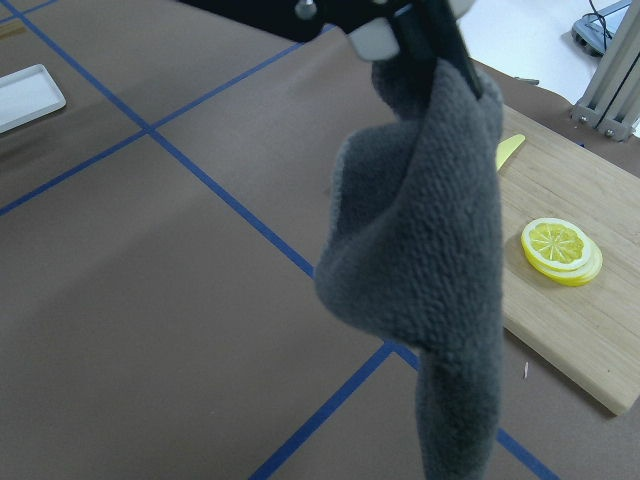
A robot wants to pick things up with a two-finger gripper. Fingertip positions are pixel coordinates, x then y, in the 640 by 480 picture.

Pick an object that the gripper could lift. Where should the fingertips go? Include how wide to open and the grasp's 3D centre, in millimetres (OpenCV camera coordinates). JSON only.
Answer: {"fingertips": [[511, 231], [603, 284]], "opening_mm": 90, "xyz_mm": [217, 17, 427]}

